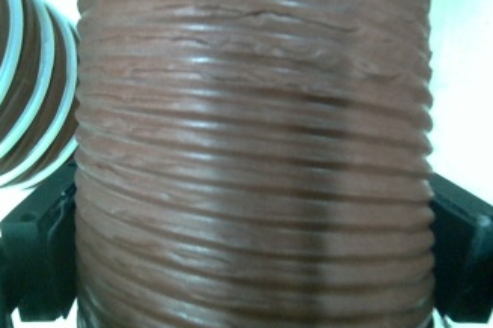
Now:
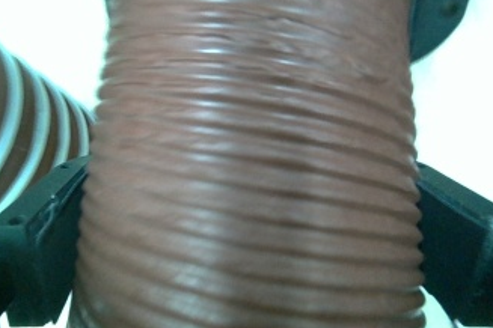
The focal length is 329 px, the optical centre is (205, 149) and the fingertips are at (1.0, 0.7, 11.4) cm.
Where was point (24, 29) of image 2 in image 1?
out of view
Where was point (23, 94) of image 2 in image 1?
[24, 19]
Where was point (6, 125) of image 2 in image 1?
[8, 53]
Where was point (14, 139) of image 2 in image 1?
[17, 69]
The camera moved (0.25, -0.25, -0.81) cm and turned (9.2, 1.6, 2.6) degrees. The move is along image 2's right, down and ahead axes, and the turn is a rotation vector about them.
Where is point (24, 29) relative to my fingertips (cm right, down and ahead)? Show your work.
Same point in image 1: out of view, so can't triangulate
Estimated depth ≈ 22.9 cm
Right of the camera ≈ -12.7 cm
Down from the camera ≈ -8.5 cm
Offset = (right, down, depth) − fingertips = (-12.7, -8.5, 22.9) − (1.0, 0.7, 11.4) = (-13.7, -9.2, 11.5) cm
Would the fingertips close on that exact spot? no
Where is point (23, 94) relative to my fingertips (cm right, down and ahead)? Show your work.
Same point in image 1: (24, 19)
Lens distortion: small
With the camera's turn undone = (24, 19) rotated by (-9.2, -1.6, -2.6) degrees = (16, 83)
Shift in y = 83 − 94 = -11 px
Pixels from centre = 83 − 149 = -66 px
Depth = (focal length × move down − pixels from centre × move ahead) / shift = (329 × (-0.25) − (-66) × (-0.81)) / (-11) = (-82.25 − 53.46) / (-11) = -135.71 / (-11) = 12.3 cm
Right of the camera = (x − centre x) × depth / focal length = (23 − 205) × 12.3 / 329 = -6.8 cm
Down from the camera = (y − centre y) × depth / focal length = (94 − 149) × 12.3 / 329 = -2.1 cm
Offset = (right, down, depth) − fingertips = (-6.8, -2.1, 12.3) − (1.0, 0.7, 11.4) = (-7.8, -2.8, 0.9) cm
Would the fingertips close on that exact spot? no
